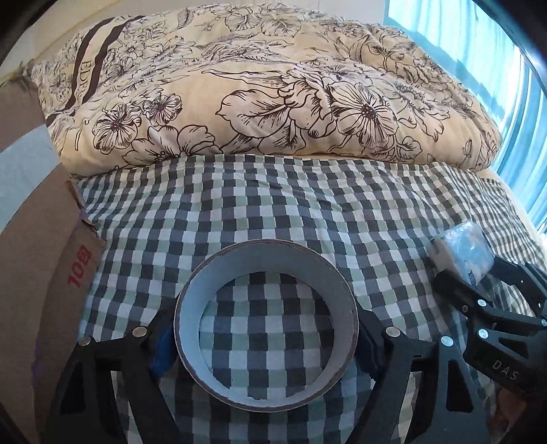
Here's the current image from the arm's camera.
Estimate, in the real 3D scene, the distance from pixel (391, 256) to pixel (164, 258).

158 mm

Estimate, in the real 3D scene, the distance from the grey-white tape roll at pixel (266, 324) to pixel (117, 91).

391 mm

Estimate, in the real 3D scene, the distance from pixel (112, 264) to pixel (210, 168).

117 mm

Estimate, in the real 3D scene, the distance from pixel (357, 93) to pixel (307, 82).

58 mm

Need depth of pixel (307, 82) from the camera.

172 mm

